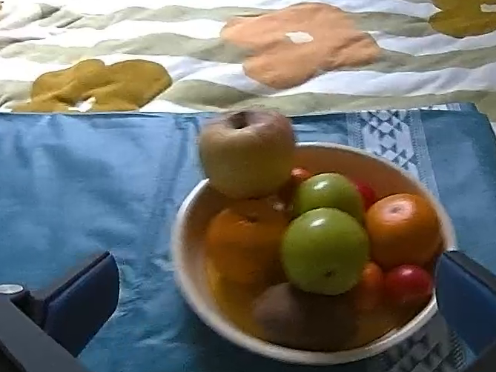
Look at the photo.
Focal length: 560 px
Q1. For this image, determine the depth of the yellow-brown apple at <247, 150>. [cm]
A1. 38.5 centimetres.

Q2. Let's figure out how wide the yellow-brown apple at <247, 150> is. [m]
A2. That'd be about 0.070 metres.

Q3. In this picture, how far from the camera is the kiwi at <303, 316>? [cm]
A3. The depth is 32.9 centimetres.

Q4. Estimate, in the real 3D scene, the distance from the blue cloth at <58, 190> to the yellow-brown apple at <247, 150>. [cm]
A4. roughly 20.0 centimetres

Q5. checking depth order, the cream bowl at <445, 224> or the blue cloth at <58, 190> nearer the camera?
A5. the cream bowl

